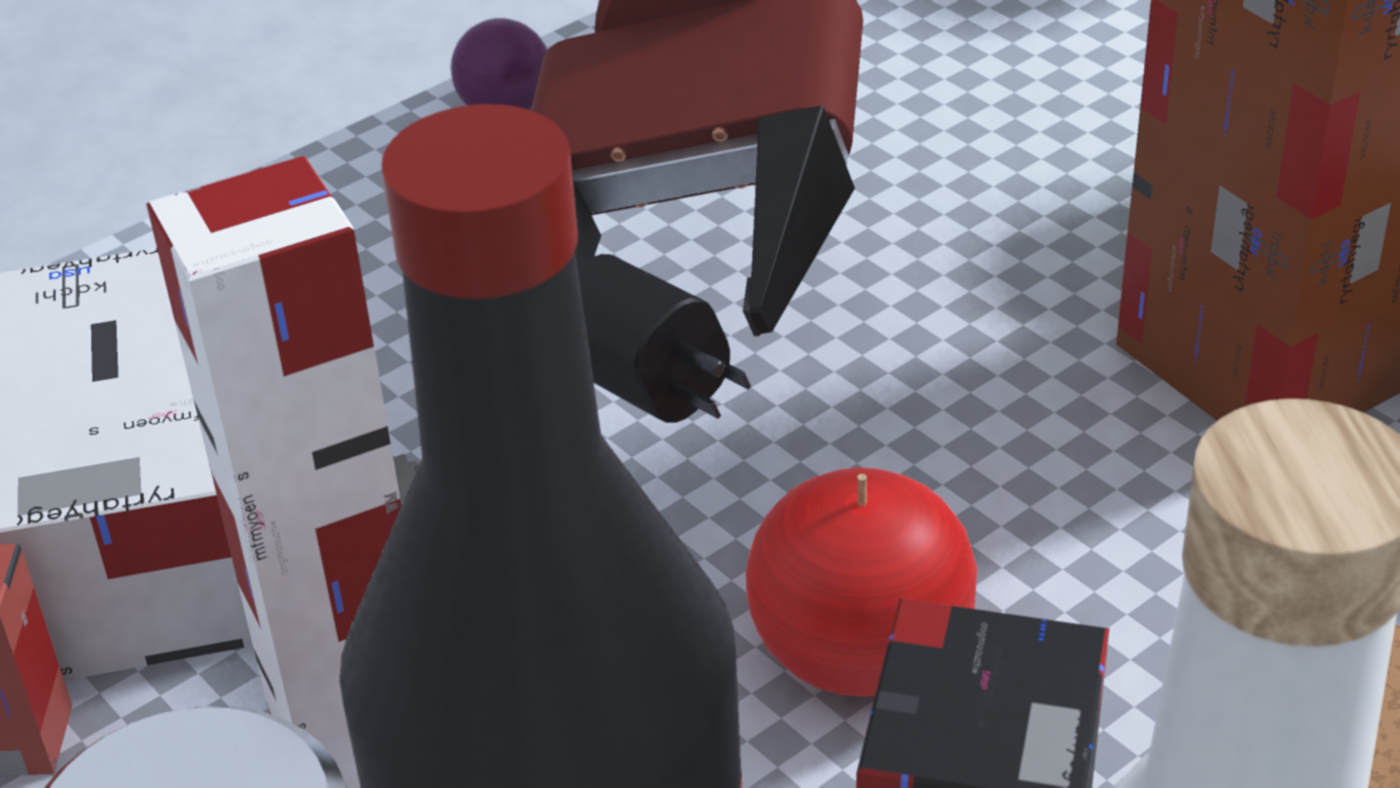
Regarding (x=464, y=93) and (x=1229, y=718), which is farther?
(x=464, y=93)

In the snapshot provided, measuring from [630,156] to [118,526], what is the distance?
0.195 metres

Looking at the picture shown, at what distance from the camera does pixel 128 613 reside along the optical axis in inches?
26.70

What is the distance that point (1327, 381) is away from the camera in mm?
735

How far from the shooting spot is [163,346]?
70.9 cm

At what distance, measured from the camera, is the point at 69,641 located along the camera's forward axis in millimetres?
680

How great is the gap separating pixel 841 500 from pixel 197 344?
19.4cm

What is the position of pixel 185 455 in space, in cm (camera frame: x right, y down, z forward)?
(-15.1, 1.8, 66.9)

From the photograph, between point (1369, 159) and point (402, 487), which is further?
point (402, 487)

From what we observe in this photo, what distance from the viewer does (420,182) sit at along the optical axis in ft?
1.174

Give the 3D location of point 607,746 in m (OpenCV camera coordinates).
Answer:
(-0.017, 0.063, 0.408)

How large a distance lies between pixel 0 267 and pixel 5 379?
4.599ft

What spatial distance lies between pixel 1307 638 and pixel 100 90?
2.094 meters

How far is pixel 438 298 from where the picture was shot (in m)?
0.366

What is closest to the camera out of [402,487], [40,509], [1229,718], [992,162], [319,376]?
[1229,718]

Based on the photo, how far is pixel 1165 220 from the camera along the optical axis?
2.427 feet

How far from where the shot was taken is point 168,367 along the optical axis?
0.701 metres

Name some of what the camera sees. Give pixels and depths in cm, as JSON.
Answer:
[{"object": "ball", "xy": [498, 63], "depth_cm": 88.7}]
